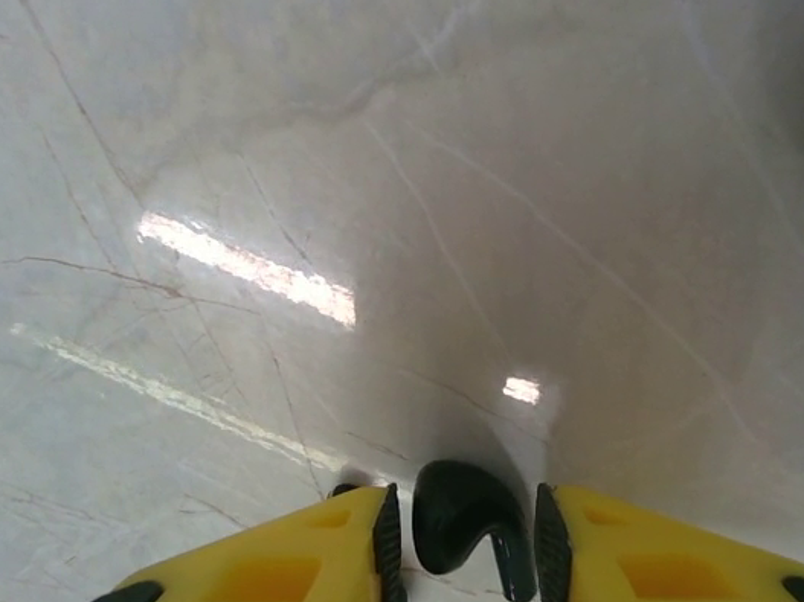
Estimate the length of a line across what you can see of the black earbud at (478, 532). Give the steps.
Actual size ≈ 1.9 cm
Endpoints: (412, 532), (527, 532)
Size in the image = 527 - 412 = 115 px
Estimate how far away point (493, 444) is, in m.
0.09
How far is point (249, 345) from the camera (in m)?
0.10
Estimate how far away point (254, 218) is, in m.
0.09
